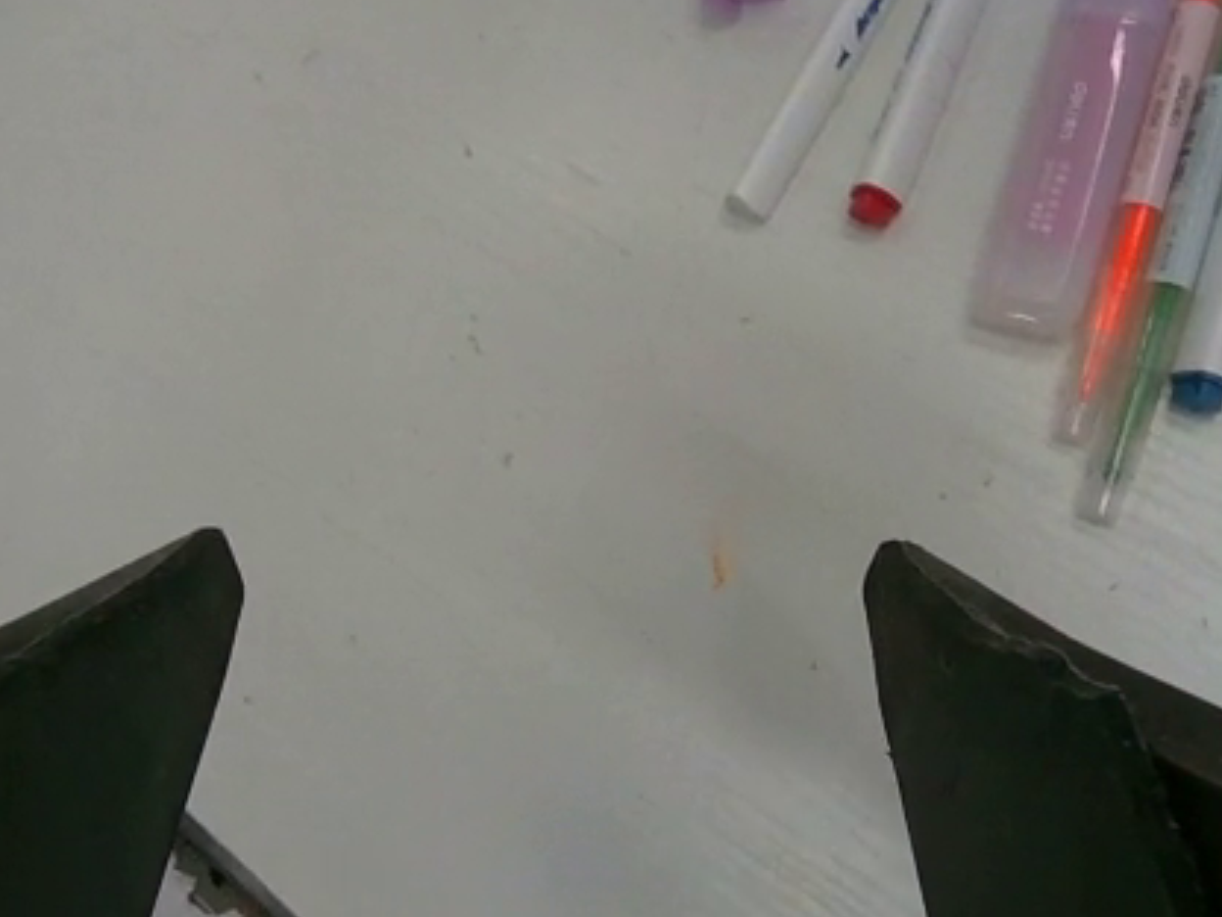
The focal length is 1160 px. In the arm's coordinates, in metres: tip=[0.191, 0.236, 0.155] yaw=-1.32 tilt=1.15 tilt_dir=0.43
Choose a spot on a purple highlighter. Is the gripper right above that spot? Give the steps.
Purple highlighter: pixel (1114, 10)
Spot straight below the gripper: (782, 634)
Offset right in the picture ≈ 0.084 m
Offset up in the picture ≈ 0.138 m
Picture right, in the arm's axes = (cos(yaw), sin(yaw)) = (cos(-1.32), sin(-1.32)) = (0.248, -0.969)
Picture up, in the arm's axes = (-sin(yaw), cos(yaw)) = (0.969, 0.248)
Move = offset right × picture right + offset up × picture up = 0.084 × (0.248, -0.969) + 0.138 × (0.969, 0.248) = (0.155, -0.047) m
Target = tip + move = (0.191, 0.236) + (0.155, -0.047) = (0.346, 0.189) m
Length of the move = √(0.155² + (-0.047)²) = 0.162 m
Lined up (within 0.02 m)? 0.162 ≥ 0.02, so no
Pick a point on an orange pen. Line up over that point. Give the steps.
Orange pen: pixel (1120, 292)
Spot straight below the gripper: (782, 634)
Offset right in the picture ≈ 0.080 m
Offset up in the picture ≈ 0.074 m
Picture right, in the arm's axes = (cos(yaw), sin(yaw)) = (cos(-1.32), sin(-1.32)) = (0.248, -0.969)
Picture up, in the arm's axes = (-sin(yaw), cos(yaw)) = (0.969, 0.248)
Move = offset right × picture right + offset up × picture up = 0.080 × (0.248, -0.969) + 0.074 × (0.969, 0.248) = (0.092, -0.059) m
Target = tip + move = (0.191, 0.236) + (0.092, -0.059) = (0.283, 0.177) m
Length of the move = √(0.092² + (-0.059)²) = 0.109 m
Lined up before moving (within 0.02 m)? 0.109 ≥ 0.02, so no
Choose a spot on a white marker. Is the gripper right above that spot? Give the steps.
White marker: pixel (847, 39)
Spot straight below the gripper: (782, 634)
Offset right in the picture ≈ 0.023 m
Offset up in the picture ≈ 0.144 m
Picture right, in the arm's axes = (cos(yaw), sin(yaw)) = (cos(-1.32), sin(-1.32)) = (0.248, -0.969)
Picture up, in the arm's axes = (-sin(yaw), cos(yaw)) = (0.969, 0.248)
Move = offset right × picture right + offset up × picture up = 0.023 × (0.248, -0.969) + 0.144 × (0.969, 0.248) = (0.145, 0.013) m
Target = tip + move = (0.191, 0.236) + (0.145, 0.013) = (0.336, 0.249) m
Length of the move = √(0.145² + 0.013²) = 0.146 m
Lined up (within 0.02 m)? 0.146 ≥ 0.02, so no
